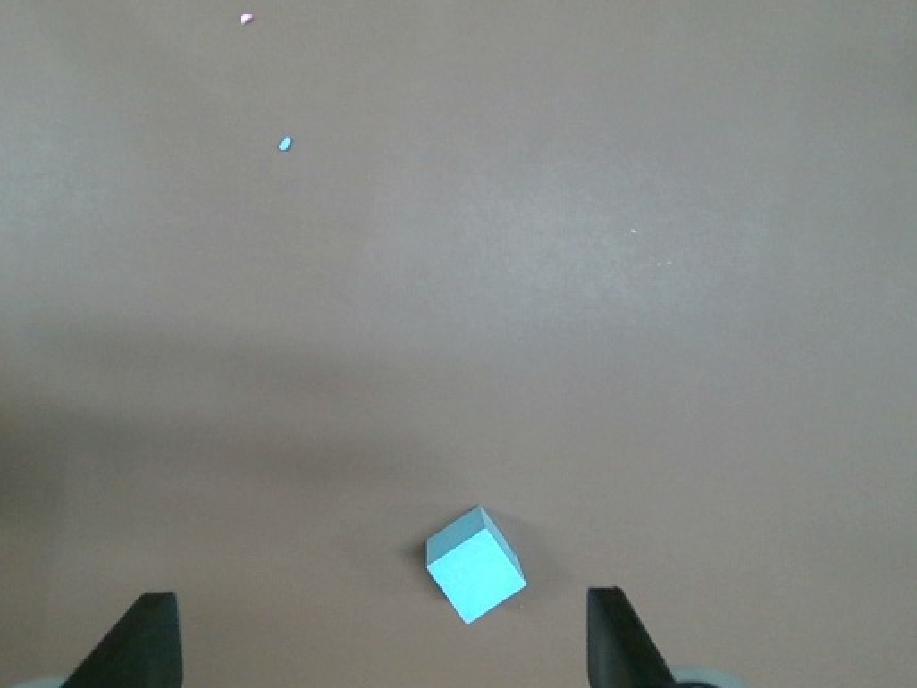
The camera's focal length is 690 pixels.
- In this picture, the light blue block is left of the gripper or right?
- right
- Report the depth value at the light blue block. Give it in m.
- ~0.548 m
